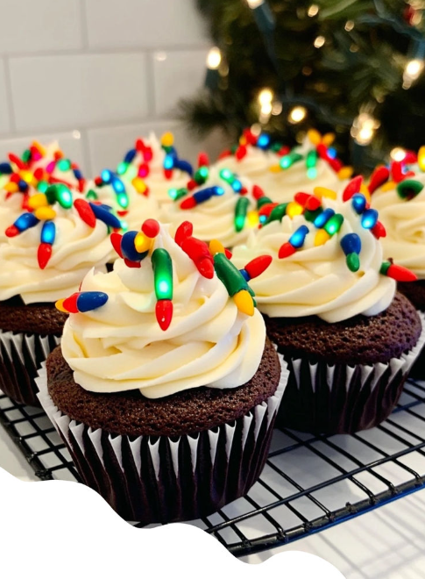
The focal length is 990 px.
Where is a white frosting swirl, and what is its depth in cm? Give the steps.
Position in the image: (152, 349)
Opposite edges: (63, 332), (265, 333)
Size in pixels = √((265 - 63)² + (333 - 332)²) = 202 px
Actual size ≈ 5.6 cm
Distance from the camera = focal length · actual size / size in pixels = 990 · 5.6 / 202 = 27.4 cm
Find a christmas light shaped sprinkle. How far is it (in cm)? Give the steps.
Position in the image: (163, 286)
Opposite edges: (160, 247), (165, 330)
Size in pixels = √((165 - 160)² + (330 - 247)²) = 83 px
Actual size ≈ 2.2 cm
Distance from the camera = focal length · actual size / size in pixels = 990 · 2.2 / 83 = 26.2 cm
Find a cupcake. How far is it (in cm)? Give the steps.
Position in the image: (164, 380)
Opposite edges: (156, 222), (169, 519)
Size in pixels = √((169 - 156)² + (519 - 222)²) = 297 px
Actual size ≈ 8.4 cm
Distance from the camera = focal length · actual size / size in pixels = 990 · 8.4 / 297 = 28.0 cm
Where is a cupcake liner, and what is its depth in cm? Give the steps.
Position in the image: (170, 461)
Opposite edges: (75, 465), (265, 460)
Size in pixels = √((265 - 75)² + (465 - 460)²) = 190 px
Actual size ≈ 5.5 cm
Distance from the camera = focal length · actual size / size in pixels = 990 · 5.5 / 190 = 28.7 cm
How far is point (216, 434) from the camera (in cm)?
27.7
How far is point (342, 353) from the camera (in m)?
0.310
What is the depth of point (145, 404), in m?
0.274
